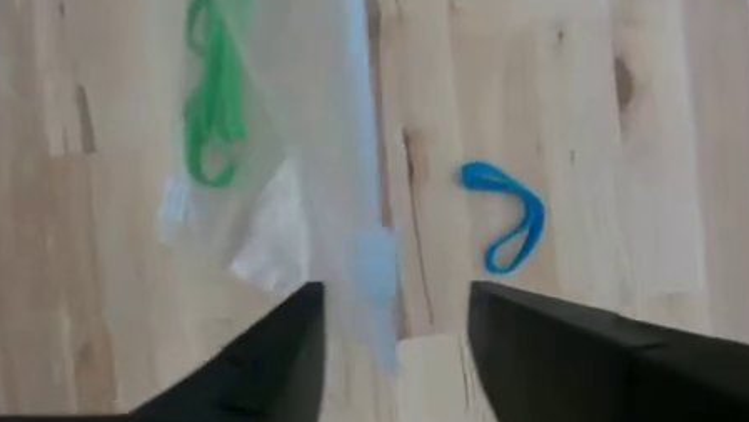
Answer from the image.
Is the gripper more to the left than the plastic bag @ 277,209 is?
no
depth of the plastic bag @ 277,209
Answer in inches. Round it.
9 inches
